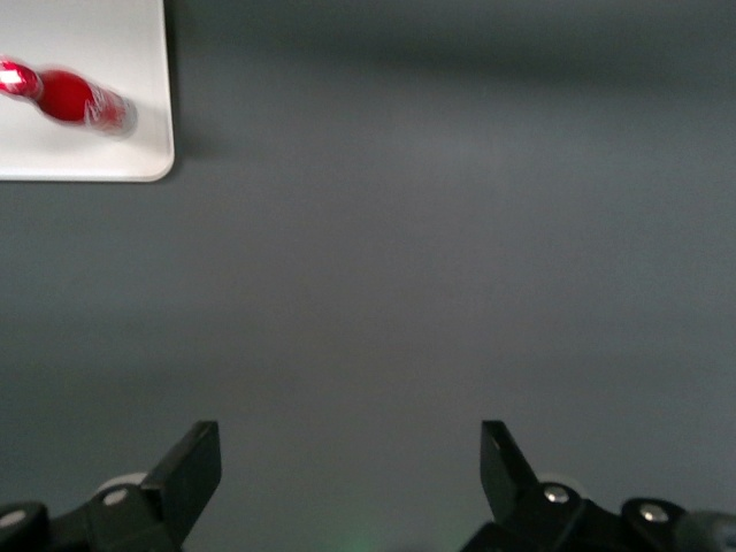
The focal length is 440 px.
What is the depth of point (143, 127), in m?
0.536
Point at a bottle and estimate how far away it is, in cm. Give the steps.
Pixel: (62, 94)
Edges: (58, 121), (74, 73)
Span in pixels = √((74 - 58)² + (121 - 73)²) = 51 px
True span ≈ 4.9 cm
Depth = focal length × true span / span in pixels = 440 × 4.9 / 51 = 42.3 cm
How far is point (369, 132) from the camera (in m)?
0.569
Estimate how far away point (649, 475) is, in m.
0.726
